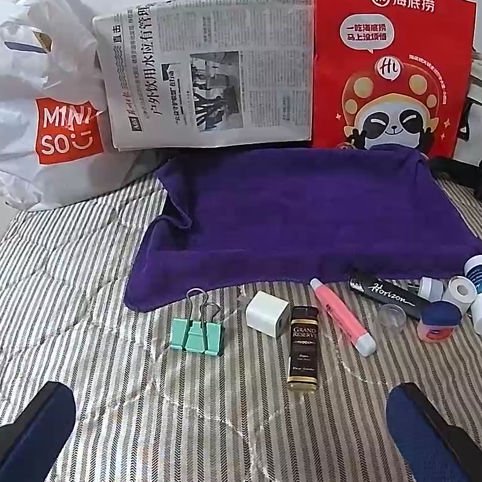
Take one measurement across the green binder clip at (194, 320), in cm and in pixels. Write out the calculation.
True size ~ 4.0 cm
Edge pixels: (173, 318), (219, 323)
Size in the image = sqrt((219 - 173)**2 + (323 - 318)**2) = 46 px
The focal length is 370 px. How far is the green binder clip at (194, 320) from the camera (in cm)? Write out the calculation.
Depth = focal length * true size / size in the image = 370 * 4.0 / 46 = 32.2 cm
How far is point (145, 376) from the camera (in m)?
0.288
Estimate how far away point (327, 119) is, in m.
0.452
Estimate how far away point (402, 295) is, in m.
0.312
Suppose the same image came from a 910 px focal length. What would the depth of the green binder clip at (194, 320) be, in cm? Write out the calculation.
Depth = focal length * true size / size in the image = 910 * 4.0 / 46 = 79.1 cm
